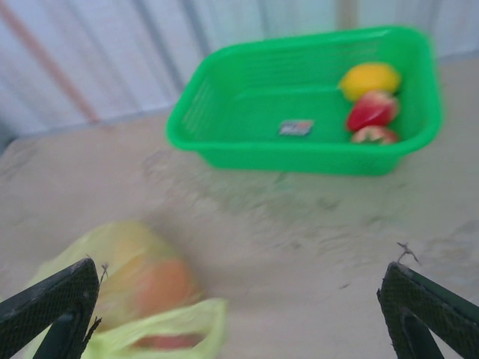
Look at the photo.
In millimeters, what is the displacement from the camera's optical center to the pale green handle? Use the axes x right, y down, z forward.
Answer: (-52, 127, 246)
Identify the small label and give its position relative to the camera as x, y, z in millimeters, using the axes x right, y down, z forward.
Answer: (101, -87, 511)
